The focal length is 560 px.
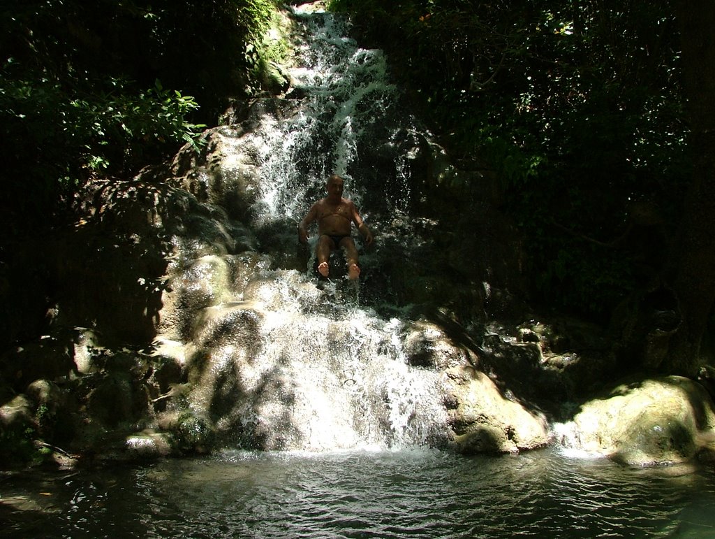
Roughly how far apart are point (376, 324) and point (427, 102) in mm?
5580

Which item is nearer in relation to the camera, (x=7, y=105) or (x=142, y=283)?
(x=7, y=105)

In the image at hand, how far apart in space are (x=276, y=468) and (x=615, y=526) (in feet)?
8.86

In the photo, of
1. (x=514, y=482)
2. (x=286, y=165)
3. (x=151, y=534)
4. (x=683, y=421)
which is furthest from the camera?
(x=286, y=165)

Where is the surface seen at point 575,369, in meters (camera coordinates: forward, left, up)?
(6.82, -2.66, -1.22)

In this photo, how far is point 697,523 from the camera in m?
3.86

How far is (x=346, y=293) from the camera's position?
23.7 feet

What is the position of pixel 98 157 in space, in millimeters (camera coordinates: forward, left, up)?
(7785, 3611, 1559)

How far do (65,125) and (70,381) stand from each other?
2.62 metres

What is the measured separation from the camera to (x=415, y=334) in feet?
21.1

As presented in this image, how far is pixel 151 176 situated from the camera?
28.6 feet

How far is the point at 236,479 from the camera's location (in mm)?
4645

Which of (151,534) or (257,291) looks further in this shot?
(257,291)

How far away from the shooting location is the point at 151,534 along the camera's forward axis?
368 centimetres

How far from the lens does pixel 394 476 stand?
15.5 ft

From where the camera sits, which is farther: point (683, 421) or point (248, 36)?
point (248, 36)

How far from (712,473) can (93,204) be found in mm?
7680

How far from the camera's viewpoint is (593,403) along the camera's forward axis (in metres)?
6.18

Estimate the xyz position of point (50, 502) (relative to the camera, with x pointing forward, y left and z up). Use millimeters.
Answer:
(4141, 2278, -1731)

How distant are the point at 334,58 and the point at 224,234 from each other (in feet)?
20.2

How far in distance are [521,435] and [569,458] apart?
0.48 m

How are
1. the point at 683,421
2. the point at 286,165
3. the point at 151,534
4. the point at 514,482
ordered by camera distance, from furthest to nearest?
1. the point at 286,165
2. the point at 683,421
3. the point at 514,482
4. the point at 151,534

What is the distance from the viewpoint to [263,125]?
9.66 metres
